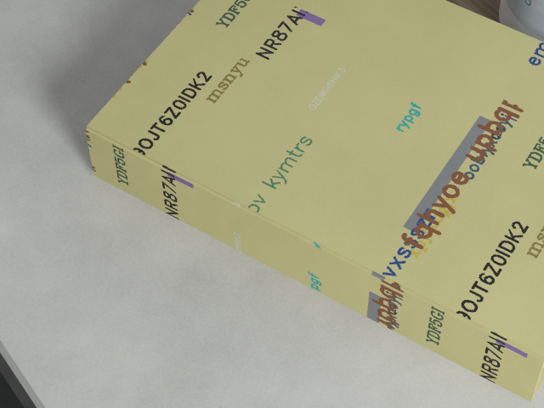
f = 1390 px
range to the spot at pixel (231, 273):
48.0 cm.
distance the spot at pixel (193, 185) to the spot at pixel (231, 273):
3.4 cm.
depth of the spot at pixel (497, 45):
50.4 cm.
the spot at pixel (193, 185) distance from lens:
47.0 cm.
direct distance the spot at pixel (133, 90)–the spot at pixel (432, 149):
10.7 cm.
